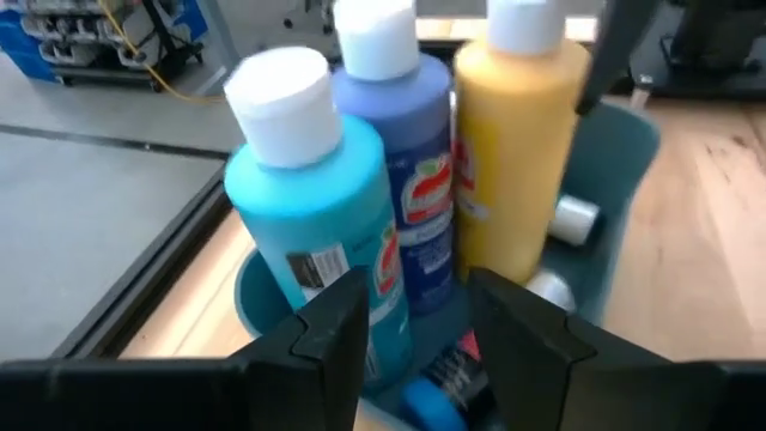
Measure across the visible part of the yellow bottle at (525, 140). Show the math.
Physical size ≈ 4.7 cm
Edges: (457, 125), (568, 150)
Apparent size = √((568 - 457)² + (150 - 125)²) = 114 px
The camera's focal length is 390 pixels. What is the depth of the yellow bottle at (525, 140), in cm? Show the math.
Distance from the camera = focal length · physical size / apparent size = 390 · 4.7 / 114 = 16.1 cm
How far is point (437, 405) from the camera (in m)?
0.160
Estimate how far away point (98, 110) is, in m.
2.354
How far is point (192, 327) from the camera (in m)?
0.243
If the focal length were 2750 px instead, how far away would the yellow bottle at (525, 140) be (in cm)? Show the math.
Distance from the camera = focal length · physical size / apparent size = 2750 · 4.7 / 114 = 113.4 cm
